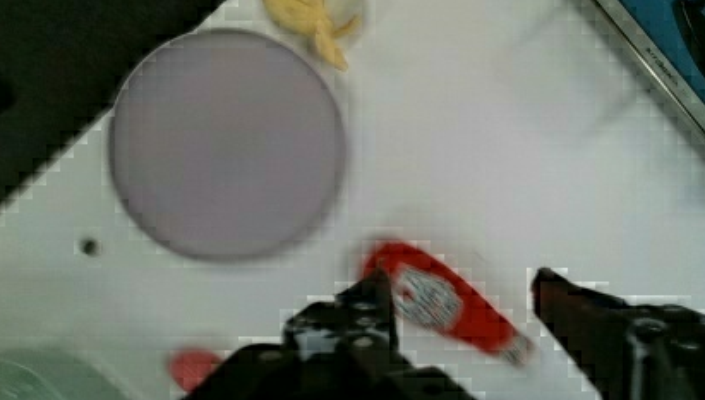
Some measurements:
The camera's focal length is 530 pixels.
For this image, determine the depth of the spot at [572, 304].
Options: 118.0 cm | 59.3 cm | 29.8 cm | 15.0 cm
15.0 cm
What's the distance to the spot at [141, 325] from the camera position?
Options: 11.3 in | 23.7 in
23.7 in
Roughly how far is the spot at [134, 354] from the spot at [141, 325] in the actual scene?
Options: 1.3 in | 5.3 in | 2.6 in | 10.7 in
1.3 in
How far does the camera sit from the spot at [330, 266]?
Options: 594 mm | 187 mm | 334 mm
594 mm
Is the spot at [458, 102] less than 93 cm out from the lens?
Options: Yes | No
Yes
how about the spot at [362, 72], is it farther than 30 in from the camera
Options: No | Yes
No
